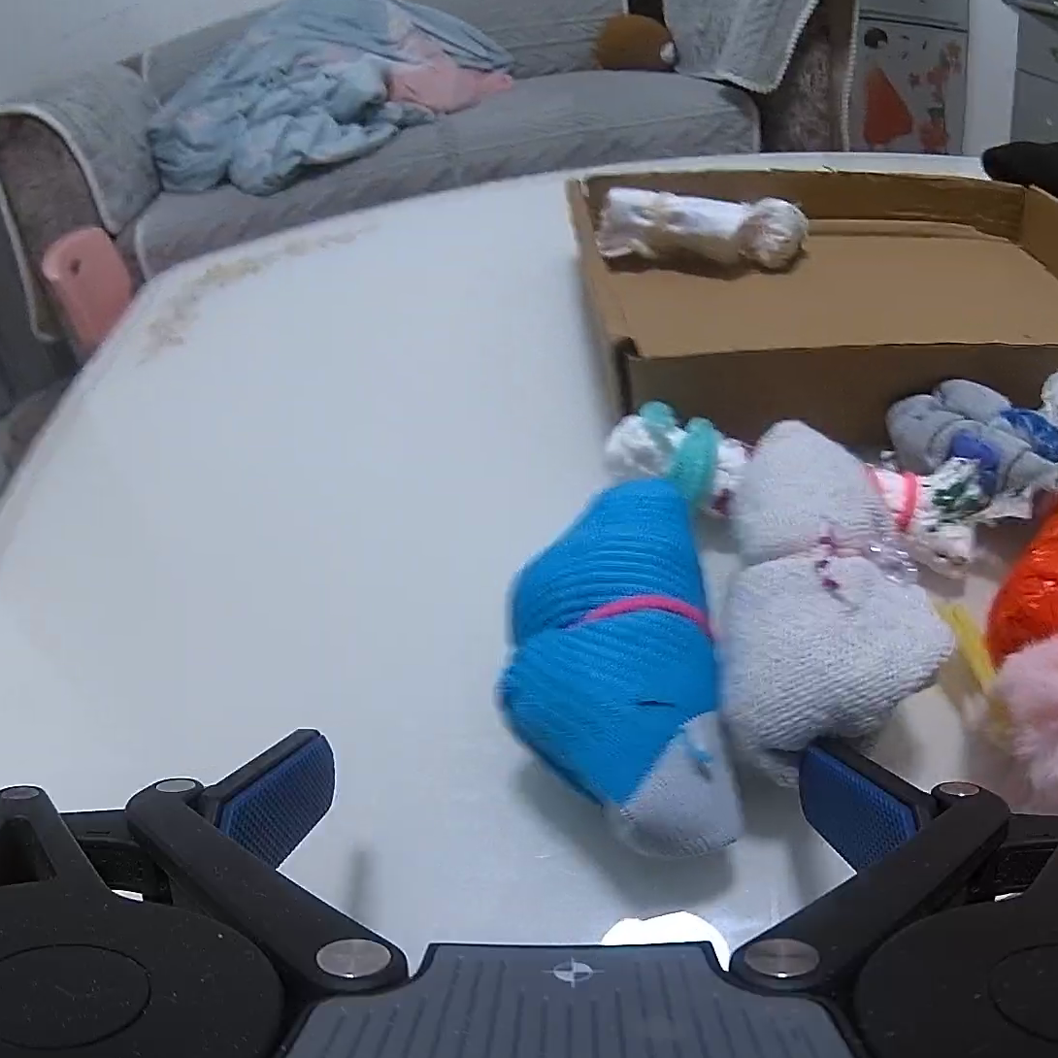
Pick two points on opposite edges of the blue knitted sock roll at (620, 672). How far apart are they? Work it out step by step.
Real size: about 4.6 cm
Opposite edges: (498, 691), (715, 659)
Size in the image = sqrt((715 - 498)^2 + (691 - 659)^2) = 219 px
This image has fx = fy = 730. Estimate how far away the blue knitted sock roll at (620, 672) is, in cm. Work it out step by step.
Depth = focal length * real size / size in the image = 730 * 4.6 / 219 = 15.3 cm
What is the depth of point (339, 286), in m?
0.43
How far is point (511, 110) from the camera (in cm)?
115.4
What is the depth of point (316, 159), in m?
1.02
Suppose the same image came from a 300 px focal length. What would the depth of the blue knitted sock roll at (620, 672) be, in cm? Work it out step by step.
Depth = focal length * real size / size in the image = 300 * 4.6 / 219 = 6.3 cm
